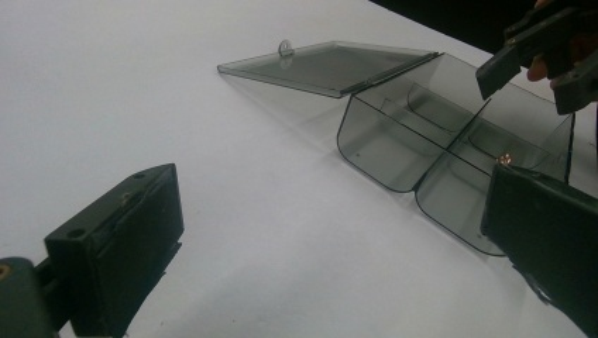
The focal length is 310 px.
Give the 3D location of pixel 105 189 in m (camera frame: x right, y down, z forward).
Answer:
(-0.097, 0.010, 0.152)

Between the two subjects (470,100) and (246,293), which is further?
(470,100)

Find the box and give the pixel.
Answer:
(425, 141)

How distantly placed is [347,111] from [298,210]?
6.9 centimetres

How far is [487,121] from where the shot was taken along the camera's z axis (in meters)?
0.292

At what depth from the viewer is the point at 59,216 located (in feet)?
0.444

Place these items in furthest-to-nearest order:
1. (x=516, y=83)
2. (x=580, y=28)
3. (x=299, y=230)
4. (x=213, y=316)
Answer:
(x=516, y=83) > (x=580, y=28) > (x=299, y=230) > (x=213, y=316)

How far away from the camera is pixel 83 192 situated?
14.7 cm

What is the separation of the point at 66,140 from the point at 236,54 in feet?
0.580

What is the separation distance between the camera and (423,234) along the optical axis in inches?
7.01

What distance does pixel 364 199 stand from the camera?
0.623ft

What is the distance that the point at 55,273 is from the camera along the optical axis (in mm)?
55

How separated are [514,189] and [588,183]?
0.935 ft

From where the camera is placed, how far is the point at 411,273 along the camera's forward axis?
0.155m

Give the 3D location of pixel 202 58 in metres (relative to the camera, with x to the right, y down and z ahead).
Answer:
(-0.088, -0.101, 0.277)

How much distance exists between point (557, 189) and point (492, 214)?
0.056ft

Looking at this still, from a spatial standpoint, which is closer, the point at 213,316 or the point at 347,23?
the point at 213,316

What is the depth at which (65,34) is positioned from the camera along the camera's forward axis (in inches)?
9.94
